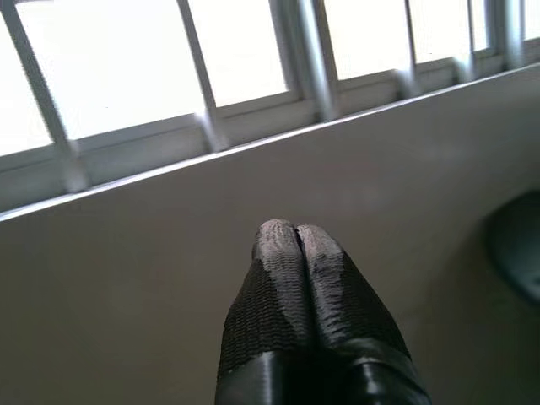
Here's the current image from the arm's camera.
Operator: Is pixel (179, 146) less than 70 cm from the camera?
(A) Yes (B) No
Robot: (A) Yes
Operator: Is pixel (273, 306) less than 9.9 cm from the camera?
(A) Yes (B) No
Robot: (A) Yes
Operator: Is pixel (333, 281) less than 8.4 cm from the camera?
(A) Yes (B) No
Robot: (A) Yes
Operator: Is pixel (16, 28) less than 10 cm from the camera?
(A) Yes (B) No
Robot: (B) No
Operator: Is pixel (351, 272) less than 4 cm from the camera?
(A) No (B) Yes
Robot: (A) No
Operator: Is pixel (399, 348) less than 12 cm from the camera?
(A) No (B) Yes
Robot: (B) Yes
